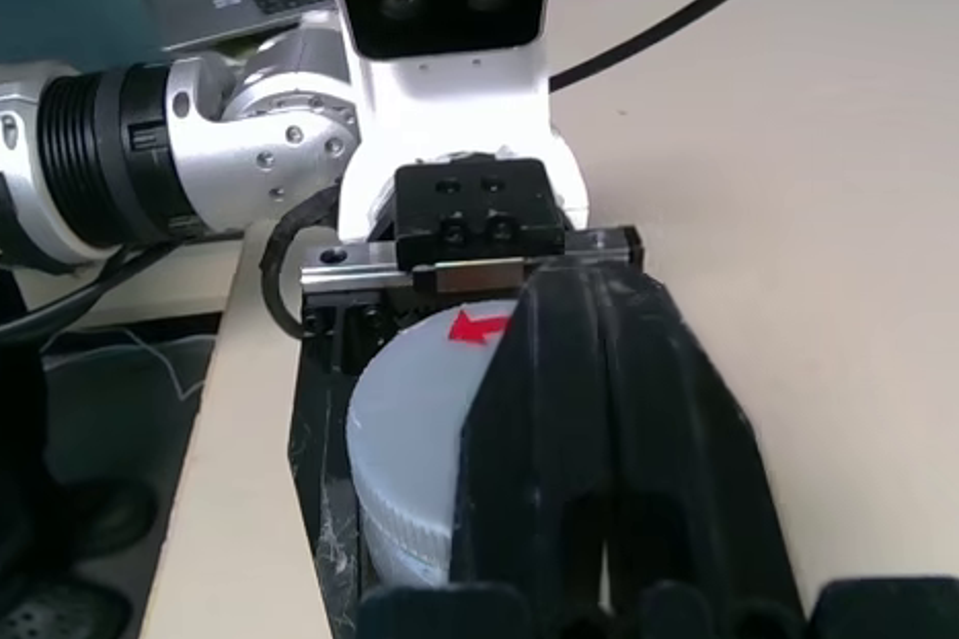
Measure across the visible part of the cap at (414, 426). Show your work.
Physical span ~ 4.3 cm
Edge pixels: (378, 576), (442, 312)
Apparent span = sqrt((442 - 378)**2 + (576 - 312)**2) = 272 px
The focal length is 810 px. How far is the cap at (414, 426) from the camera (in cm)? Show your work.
Distance from the camera = focal length * physical span / apparent span = 810 * 4.3 / 272 = 12.8 cm
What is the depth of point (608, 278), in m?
0.120
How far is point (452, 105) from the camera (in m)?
0.221
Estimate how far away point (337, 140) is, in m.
0.258
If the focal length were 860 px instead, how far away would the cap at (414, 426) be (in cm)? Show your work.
Distance from the camera = focal length * physical span / apparent span = 860 * 4.3 / 272 = 13.6 cm
